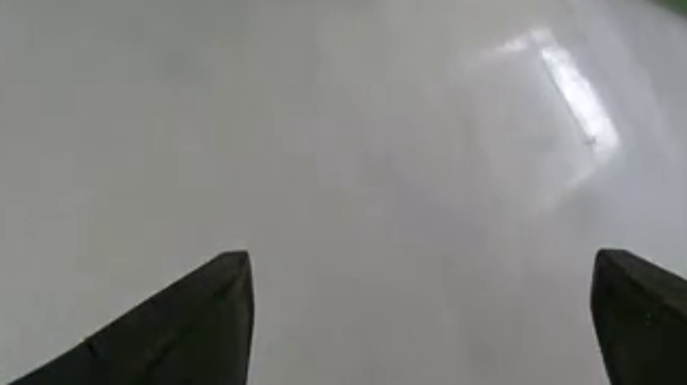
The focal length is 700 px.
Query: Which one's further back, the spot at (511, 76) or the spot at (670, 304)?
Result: The spot at (511, 76).
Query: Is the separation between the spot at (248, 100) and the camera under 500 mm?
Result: Yes.
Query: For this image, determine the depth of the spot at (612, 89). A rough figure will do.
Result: 207 mm.
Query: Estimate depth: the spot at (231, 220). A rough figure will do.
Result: 222 mm.
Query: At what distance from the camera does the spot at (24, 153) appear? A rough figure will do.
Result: 235 mm.
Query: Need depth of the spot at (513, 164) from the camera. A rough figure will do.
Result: 209 mm.
